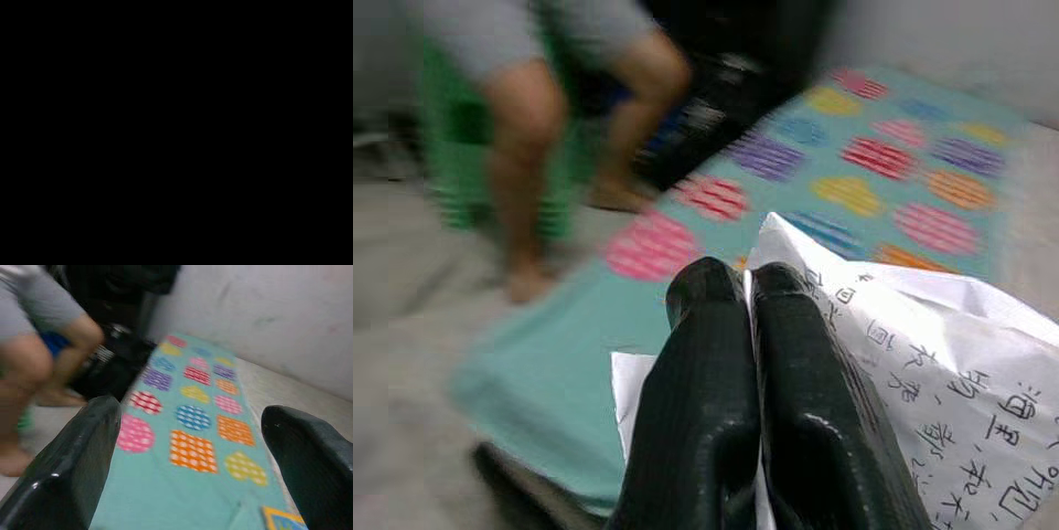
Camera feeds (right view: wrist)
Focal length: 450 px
Looking through the camera, the white paper at pixel (x=905, y=352) is about 8cm away.
Pixel (x=550, y=484) lies at roughly 41cm from the camera.
The depth of pixel (x=933, y=359) is 8cm.
